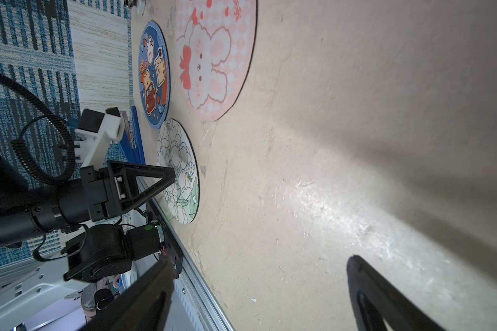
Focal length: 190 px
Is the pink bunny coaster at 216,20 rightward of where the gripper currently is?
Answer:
No.
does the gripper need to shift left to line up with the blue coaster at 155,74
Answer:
Yes.
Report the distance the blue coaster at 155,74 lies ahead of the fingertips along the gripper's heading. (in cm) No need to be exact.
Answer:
33 cm.
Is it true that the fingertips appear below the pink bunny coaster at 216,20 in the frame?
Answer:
Yes.
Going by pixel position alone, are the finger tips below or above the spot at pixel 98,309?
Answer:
Above.
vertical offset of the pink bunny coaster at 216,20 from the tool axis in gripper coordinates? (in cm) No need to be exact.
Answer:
13 cm up.
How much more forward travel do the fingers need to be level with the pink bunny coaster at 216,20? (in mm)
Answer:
193 mm.
